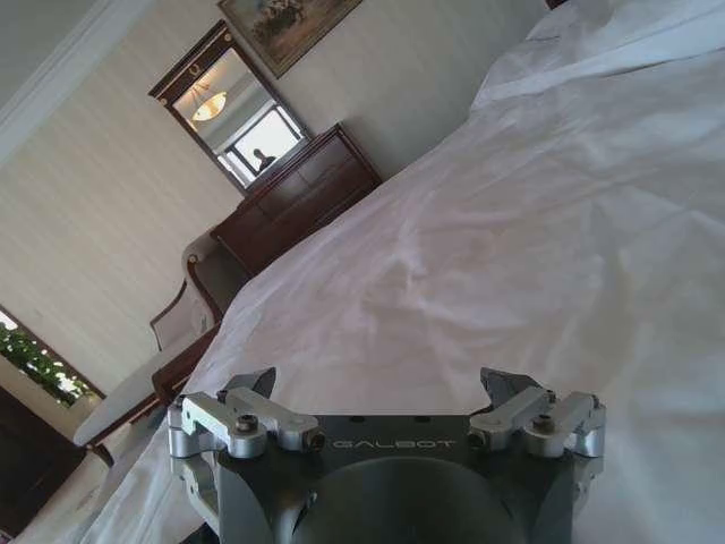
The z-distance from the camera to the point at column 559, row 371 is 0.32 m.
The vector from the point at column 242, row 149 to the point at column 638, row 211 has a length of 3.23 m.
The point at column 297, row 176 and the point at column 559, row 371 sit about 2.76 m from each other.
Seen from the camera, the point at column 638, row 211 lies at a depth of 0.41 m.
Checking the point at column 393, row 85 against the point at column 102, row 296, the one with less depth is the point at column 393, row 85.
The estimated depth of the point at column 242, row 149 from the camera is 3.30 m.
